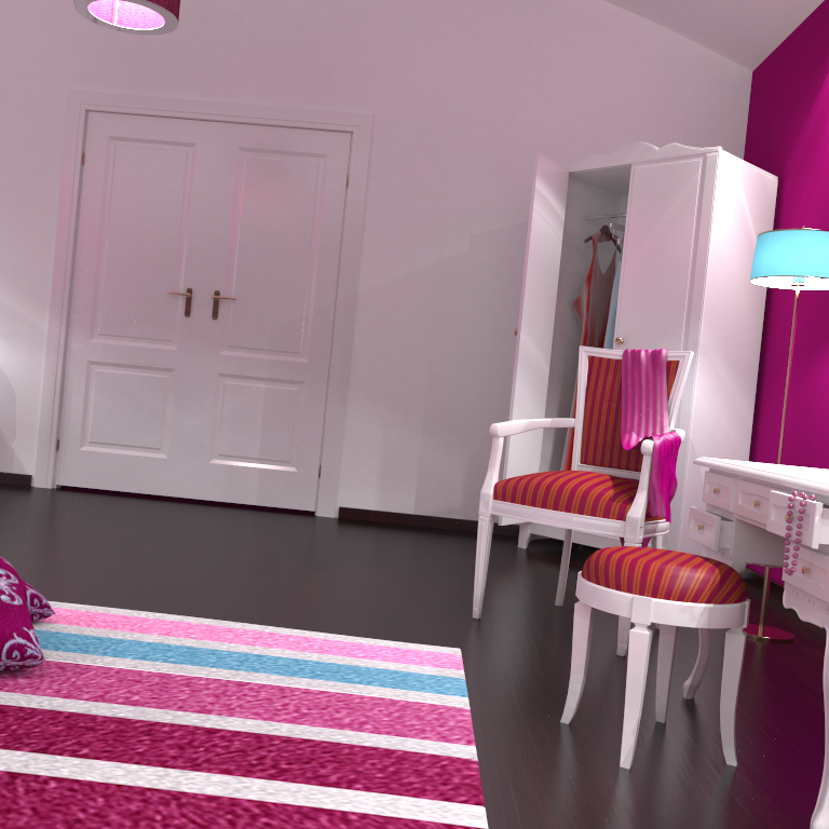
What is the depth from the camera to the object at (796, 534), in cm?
164.5
